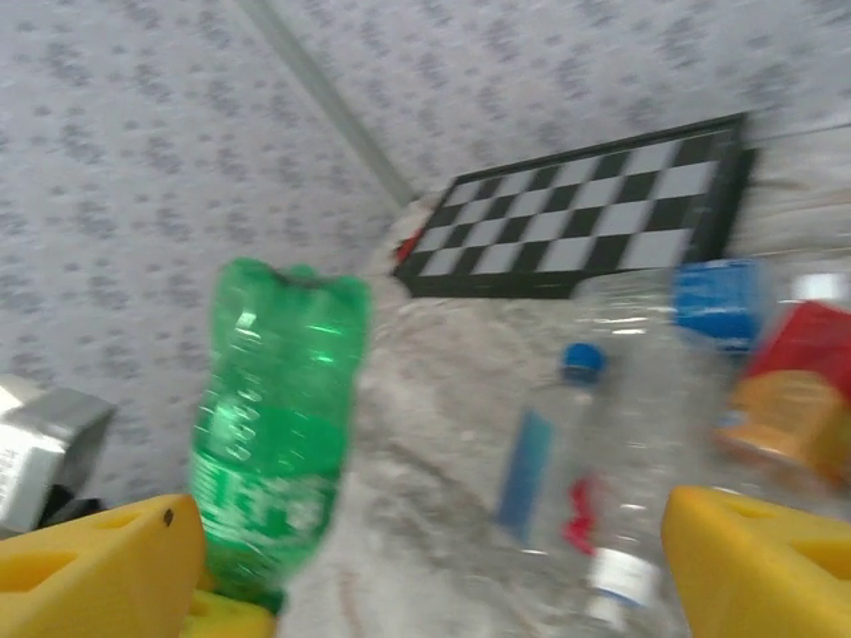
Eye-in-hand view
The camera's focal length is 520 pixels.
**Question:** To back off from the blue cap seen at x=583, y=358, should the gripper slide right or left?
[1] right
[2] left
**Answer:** 2

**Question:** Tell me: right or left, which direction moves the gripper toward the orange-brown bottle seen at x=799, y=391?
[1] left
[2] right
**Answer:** 2

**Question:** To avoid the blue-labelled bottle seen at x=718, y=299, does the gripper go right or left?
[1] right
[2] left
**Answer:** 2

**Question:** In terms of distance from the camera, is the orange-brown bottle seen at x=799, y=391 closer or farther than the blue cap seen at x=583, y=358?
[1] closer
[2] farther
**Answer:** 1

